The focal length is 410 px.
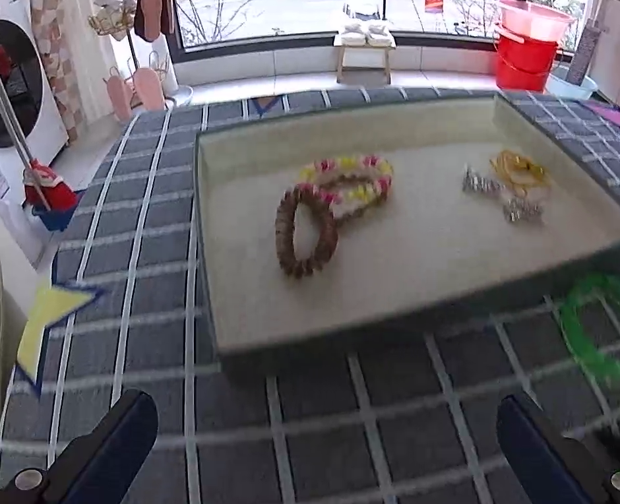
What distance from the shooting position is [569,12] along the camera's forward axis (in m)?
1.62

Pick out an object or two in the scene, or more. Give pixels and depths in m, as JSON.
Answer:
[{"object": "tray", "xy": [255, 327], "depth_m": 0.220}]

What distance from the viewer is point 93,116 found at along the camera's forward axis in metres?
1.70

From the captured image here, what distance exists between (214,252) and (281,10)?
76.12 inches

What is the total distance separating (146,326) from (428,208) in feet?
0.67

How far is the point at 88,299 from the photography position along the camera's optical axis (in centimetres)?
24.3

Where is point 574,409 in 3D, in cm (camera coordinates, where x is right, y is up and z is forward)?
(14.0, -8.2, 17.1)

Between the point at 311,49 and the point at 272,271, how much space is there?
188.6 centimetres

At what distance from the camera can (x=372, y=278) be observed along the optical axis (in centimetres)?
23.9

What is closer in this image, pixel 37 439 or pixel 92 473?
pixel 92 473

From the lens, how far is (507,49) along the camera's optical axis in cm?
160.4

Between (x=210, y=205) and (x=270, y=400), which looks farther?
(x=210, y=205)

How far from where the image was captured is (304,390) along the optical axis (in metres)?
0.19

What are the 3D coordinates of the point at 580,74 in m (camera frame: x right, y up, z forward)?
(1.396, 0.961, 1.642)

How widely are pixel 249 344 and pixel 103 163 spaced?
28.6 centimetres

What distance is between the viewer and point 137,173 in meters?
0.34

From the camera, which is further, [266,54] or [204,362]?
[266,54]

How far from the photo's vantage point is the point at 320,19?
180.7cm
